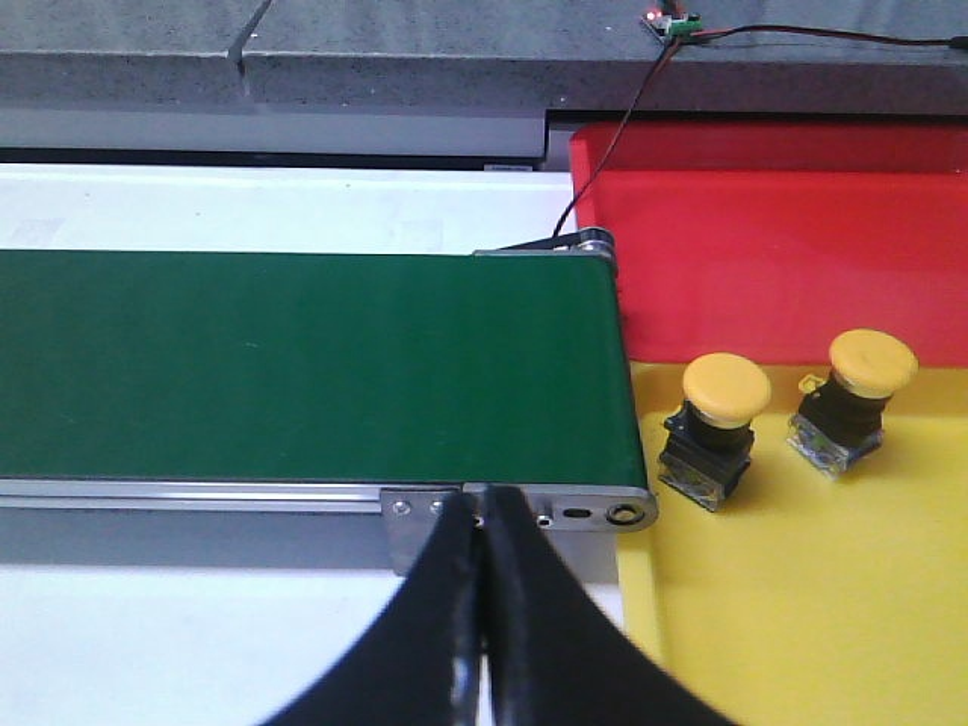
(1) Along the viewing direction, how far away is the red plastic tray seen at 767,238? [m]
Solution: It's about 0.532 m away.
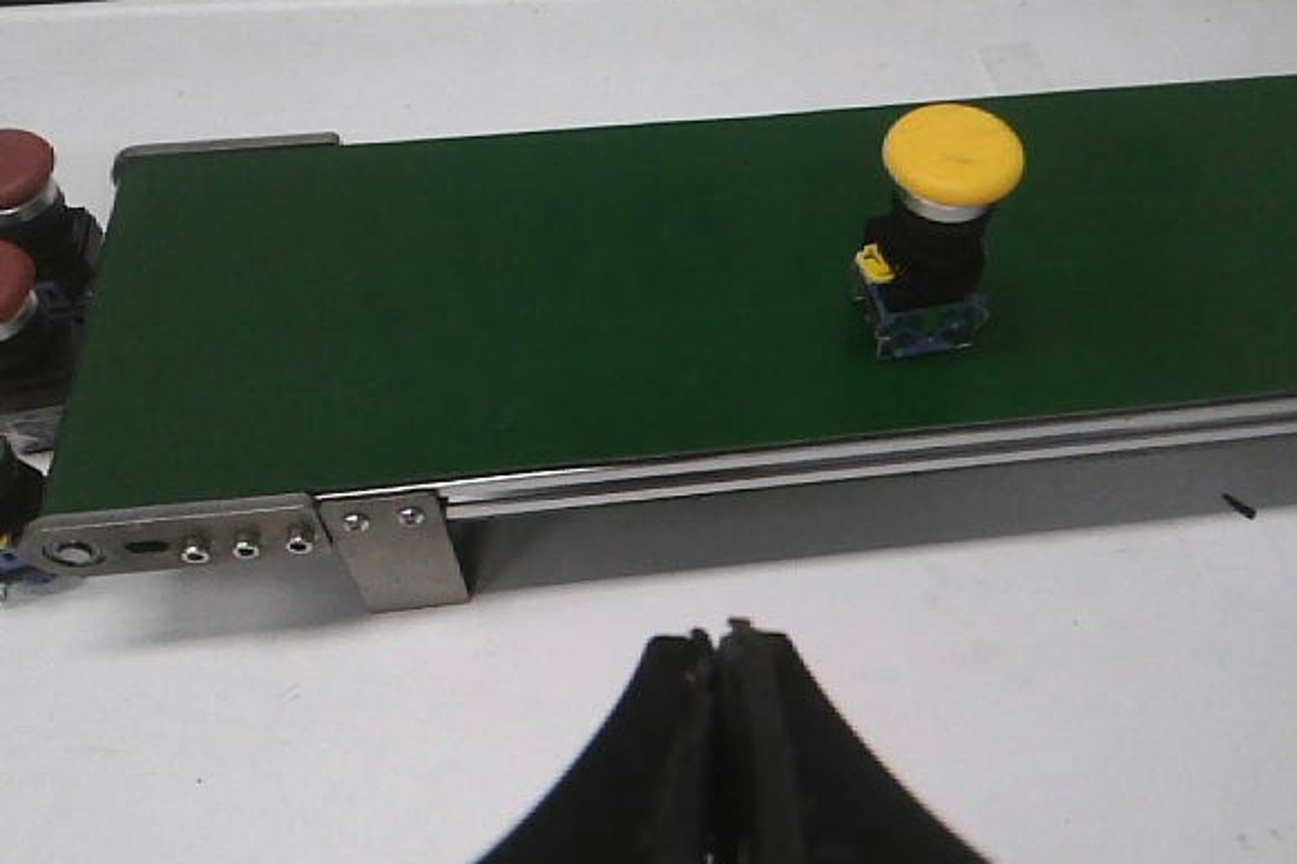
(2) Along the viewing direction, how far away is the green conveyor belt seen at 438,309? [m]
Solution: It's about 0.354 m away.
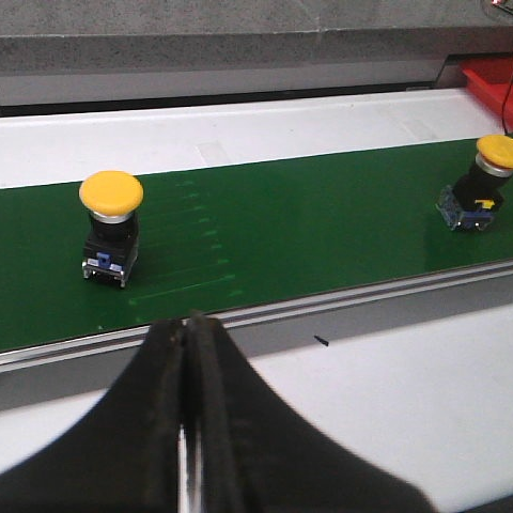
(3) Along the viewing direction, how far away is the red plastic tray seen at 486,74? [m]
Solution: It's about 0.746 m away.
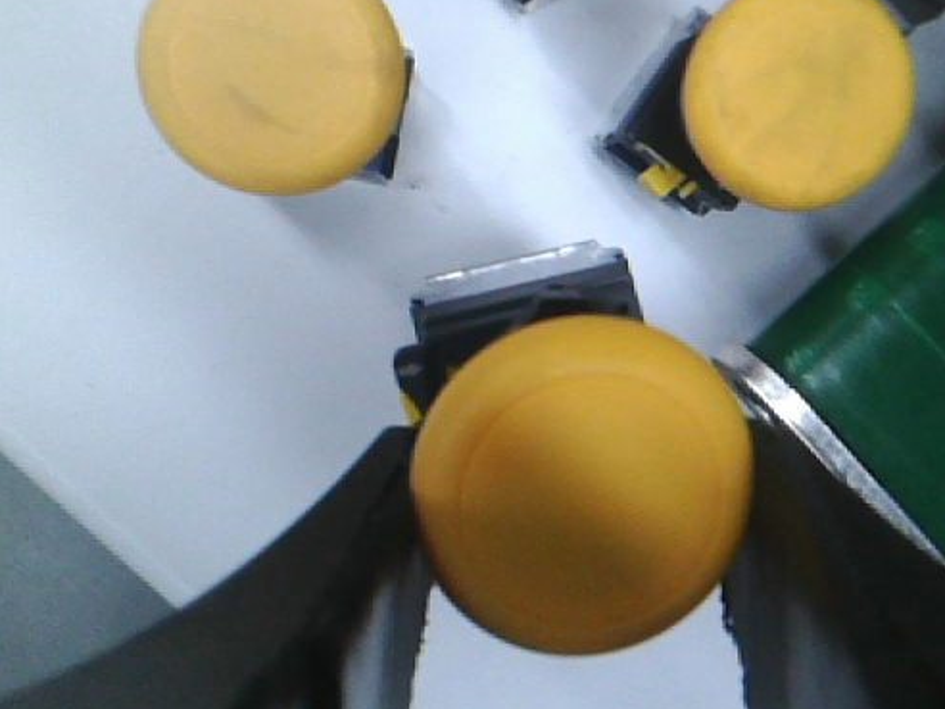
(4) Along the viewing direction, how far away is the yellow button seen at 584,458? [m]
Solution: It's about 0.108 m away.
